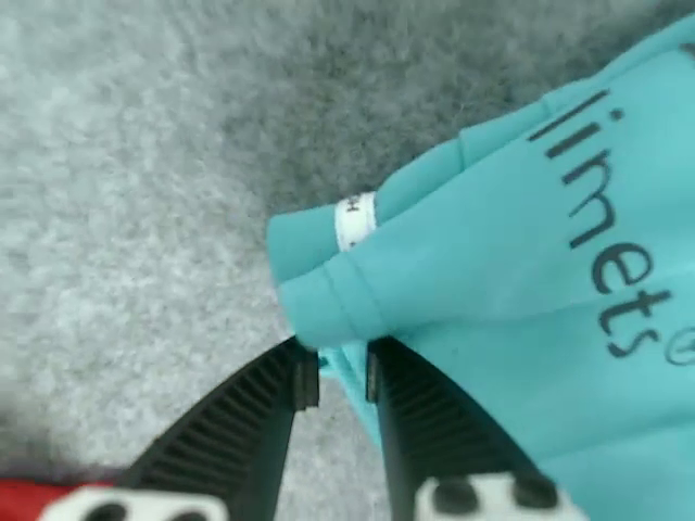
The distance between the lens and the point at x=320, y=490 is 7 inches.
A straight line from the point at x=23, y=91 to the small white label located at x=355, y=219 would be 4 inches long.
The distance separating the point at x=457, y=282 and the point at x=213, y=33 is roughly 3 inches.
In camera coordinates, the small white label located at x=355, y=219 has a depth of 5 inches.
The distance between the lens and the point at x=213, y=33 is 5 inches.
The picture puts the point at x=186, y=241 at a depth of 5 inches.
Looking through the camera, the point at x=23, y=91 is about 5 inches away.
